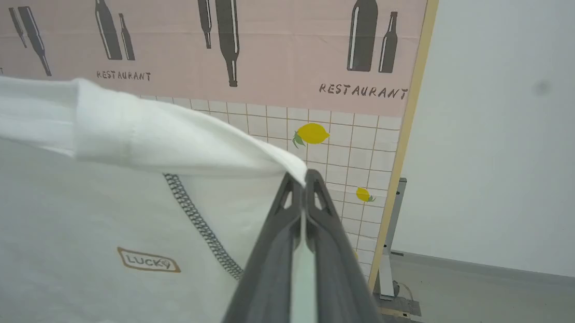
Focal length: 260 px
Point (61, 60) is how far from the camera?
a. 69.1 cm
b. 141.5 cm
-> a
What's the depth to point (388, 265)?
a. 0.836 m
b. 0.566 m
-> a
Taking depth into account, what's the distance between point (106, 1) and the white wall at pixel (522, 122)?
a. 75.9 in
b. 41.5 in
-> b
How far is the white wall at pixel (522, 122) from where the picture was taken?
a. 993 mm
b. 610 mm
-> b
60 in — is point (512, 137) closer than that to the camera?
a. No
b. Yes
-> b
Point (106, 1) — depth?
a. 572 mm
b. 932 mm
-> a
